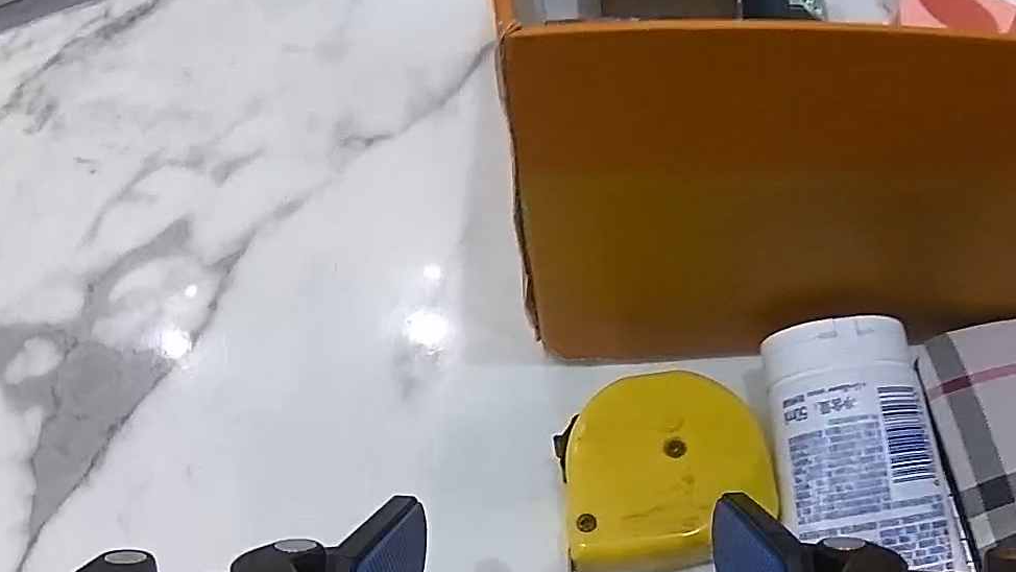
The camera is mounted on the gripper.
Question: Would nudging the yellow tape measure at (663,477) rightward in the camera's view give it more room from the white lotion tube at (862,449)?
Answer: no

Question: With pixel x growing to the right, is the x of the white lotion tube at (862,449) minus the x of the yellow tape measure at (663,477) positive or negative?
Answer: positive

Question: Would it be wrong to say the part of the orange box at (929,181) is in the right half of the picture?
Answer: no

